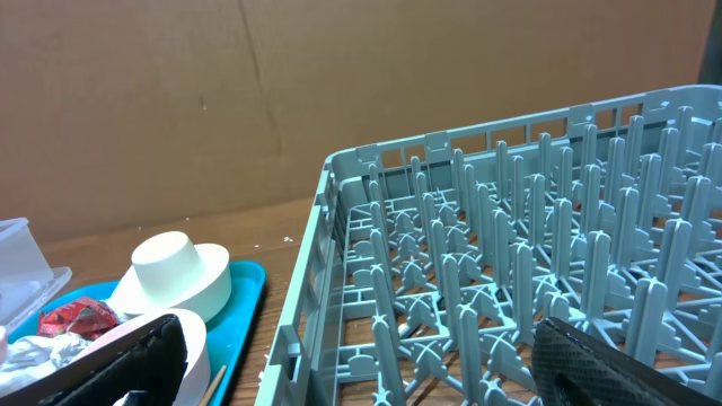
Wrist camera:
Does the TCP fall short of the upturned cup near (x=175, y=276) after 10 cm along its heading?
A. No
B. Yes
B. Yes

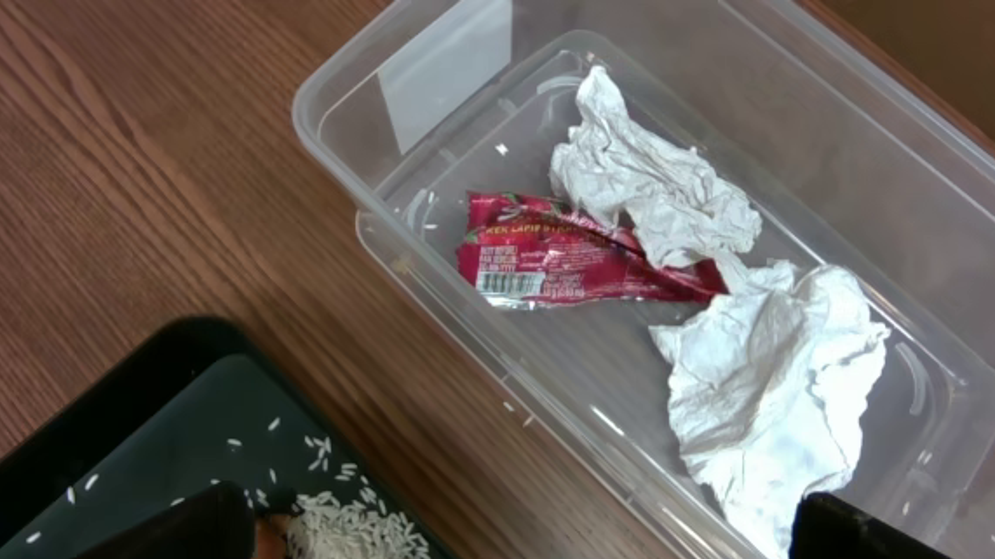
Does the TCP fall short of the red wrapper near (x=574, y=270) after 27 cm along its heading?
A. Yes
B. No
B. No

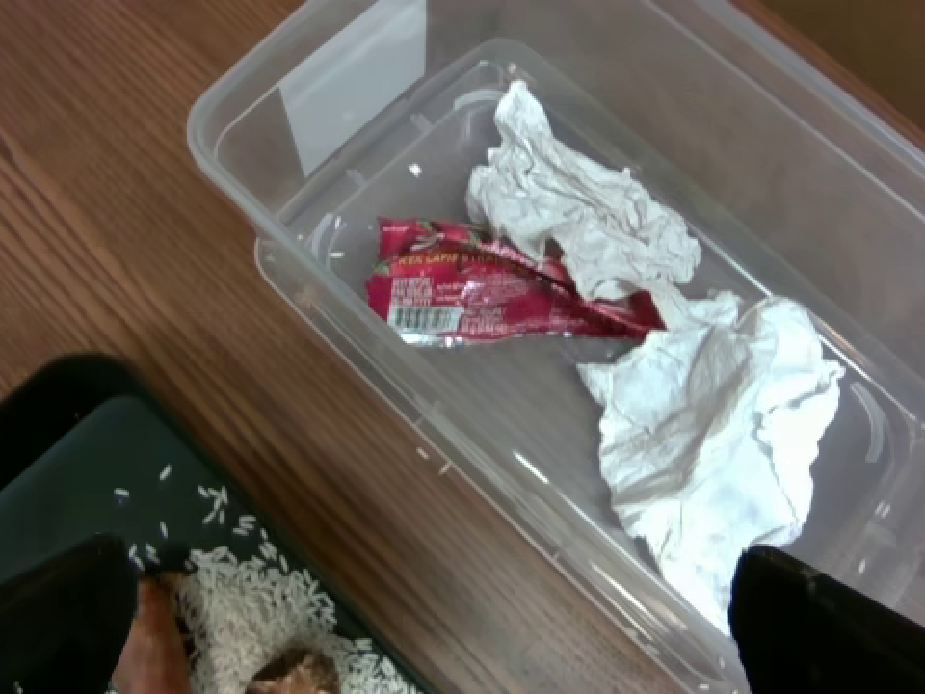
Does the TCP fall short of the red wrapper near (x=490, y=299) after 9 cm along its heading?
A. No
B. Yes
B. Yes

